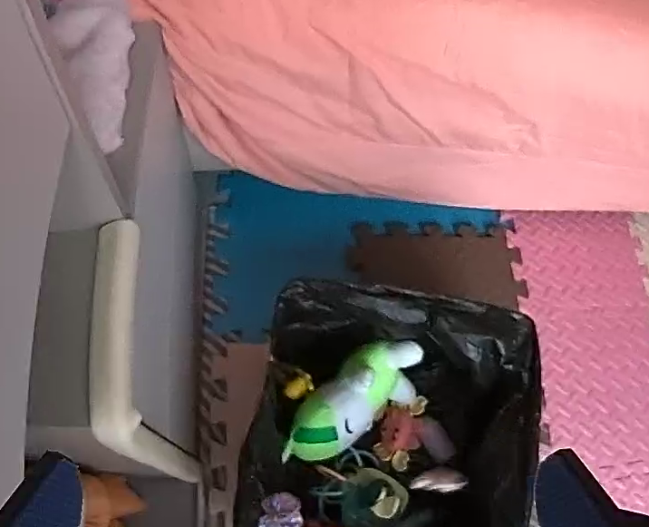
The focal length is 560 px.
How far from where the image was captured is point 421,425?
0.752 meters

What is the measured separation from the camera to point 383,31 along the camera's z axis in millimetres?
632

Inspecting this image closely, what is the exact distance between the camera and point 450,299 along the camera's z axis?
2.158 feet

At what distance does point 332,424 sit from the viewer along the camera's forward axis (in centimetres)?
67.9

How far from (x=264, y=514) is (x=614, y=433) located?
23.84 inches

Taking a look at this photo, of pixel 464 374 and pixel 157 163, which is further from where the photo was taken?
pixel 464 374

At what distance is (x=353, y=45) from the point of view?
645 millimetres

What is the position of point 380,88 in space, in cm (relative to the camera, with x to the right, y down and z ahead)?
(7.1, -22.4, 69.3)

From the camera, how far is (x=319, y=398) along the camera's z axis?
27.39 inches

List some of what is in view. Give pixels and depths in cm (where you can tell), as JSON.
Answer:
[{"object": "black-lined trash bin", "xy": [517, 372], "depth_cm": 63.7}, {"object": "green plush toy", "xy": [354, 404], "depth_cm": 69.0}, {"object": "purple hair tie", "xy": [280, 514]}]

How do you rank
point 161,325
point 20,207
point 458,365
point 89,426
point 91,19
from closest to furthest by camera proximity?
point 20,207 → point 89,426 → point 91,19 → point 161,325 → point 458,365

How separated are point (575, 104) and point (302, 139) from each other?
0.390m

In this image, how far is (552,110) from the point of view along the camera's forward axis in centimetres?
73.2

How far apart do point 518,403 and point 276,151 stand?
1.521 ft

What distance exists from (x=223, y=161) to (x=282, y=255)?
0.673 feet

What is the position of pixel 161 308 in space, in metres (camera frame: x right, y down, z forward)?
(-0.181, 0.049, 0.606)

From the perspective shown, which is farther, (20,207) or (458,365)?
(458,365)

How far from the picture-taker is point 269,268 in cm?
92.1
